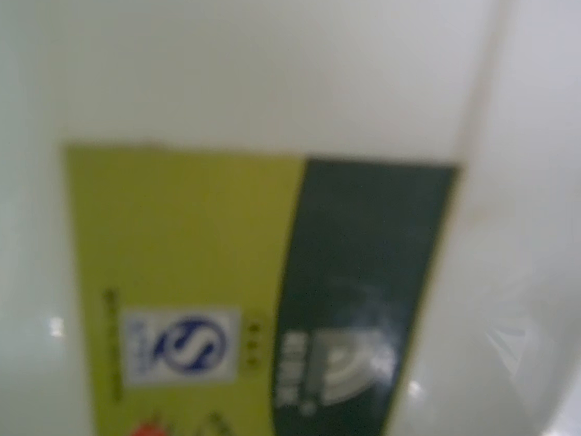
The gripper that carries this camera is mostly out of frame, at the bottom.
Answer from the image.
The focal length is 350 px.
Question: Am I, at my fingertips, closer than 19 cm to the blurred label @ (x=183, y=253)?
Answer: yes

